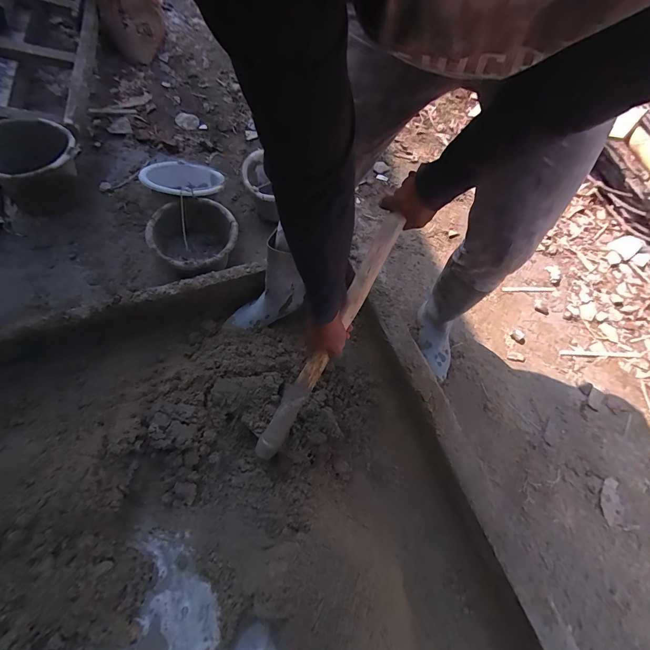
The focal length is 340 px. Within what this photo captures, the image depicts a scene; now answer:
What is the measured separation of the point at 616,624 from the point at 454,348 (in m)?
0.736

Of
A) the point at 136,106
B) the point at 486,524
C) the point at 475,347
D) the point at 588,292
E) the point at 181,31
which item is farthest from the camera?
the point at 181,31

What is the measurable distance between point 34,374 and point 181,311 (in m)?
0.395

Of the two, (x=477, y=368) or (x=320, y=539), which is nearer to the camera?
(x=320, y=539)

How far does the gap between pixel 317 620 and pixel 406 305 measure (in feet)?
2.786

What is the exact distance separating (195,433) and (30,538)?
12.21 inches

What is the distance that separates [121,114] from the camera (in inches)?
56.75

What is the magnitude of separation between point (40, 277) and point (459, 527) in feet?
4.632

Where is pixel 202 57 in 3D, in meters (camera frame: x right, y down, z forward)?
(-0.627, -1.368, 1.716)

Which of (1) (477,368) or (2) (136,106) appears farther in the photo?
(2) (136,106)

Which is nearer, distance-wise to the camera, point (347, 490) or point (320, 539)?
point (320, 539)

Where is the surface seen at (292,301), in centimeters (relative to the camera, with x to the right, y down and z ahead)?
(-9.6, -7.0, 97.9)

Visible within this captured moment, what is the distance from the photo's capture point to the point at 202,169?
1.180 meters

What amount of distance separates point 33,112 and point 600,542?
240.9 cm

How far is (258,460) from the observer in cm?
82.4

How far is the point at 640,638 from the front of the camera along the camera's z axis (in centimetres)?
77.2

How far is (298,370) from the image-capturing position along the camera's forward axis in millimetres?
898

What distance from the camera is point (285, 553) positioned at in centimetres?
60.8

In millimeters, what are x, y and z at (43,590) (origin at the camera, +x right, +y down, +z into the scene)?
(-473, 447, 566)

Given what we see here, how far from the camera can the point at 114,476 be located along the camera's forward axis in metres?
0.650

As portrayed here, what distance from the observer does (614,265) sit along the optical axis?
1.244 meters

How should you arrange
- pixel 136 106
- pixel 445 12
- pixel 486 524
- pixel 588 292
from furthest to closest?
pixel 136 106 > pixel 588 292 > pixel 486 524 > pixel 445 12

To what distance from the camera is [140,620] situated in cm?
58.2
